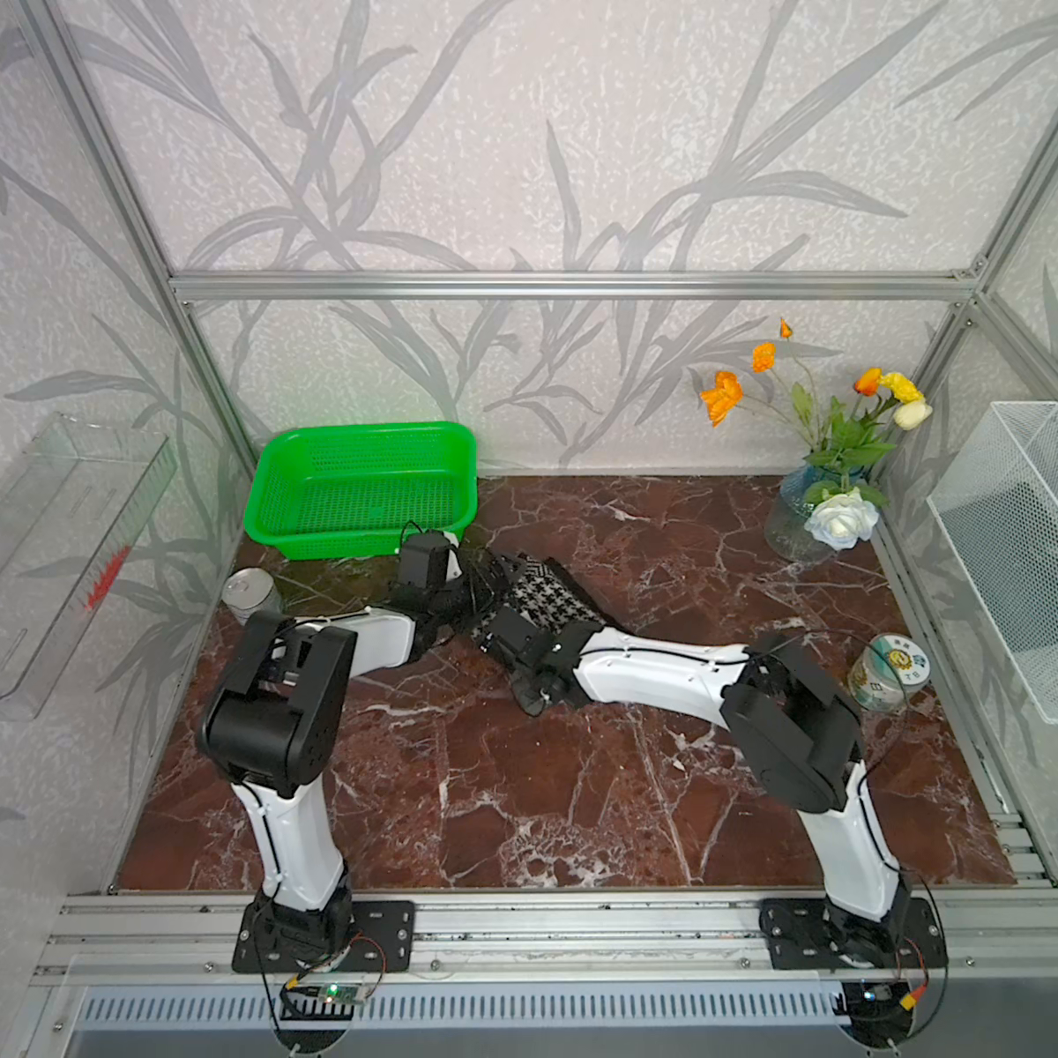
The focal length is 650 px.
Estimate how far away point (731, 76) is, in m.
0.782
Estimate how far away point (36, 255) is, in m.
0.740
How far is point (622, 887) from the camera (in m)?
0.791
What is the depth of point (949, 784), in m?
0.870
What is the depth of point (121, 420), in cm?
89.4
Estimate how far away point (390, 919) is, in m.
0.759
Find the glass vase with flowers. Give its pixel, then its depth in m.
(828, 503), 0.830 m
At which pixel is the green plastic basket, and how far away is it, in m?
(314, 490), 1.207 m
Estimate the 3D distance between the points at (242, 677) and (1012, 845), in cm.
95.3
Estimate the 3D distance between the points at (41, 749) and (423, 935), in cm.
49.3
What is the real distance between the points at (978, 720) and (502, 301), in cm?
96.1
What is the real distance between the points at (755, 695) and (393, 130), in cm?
79.6
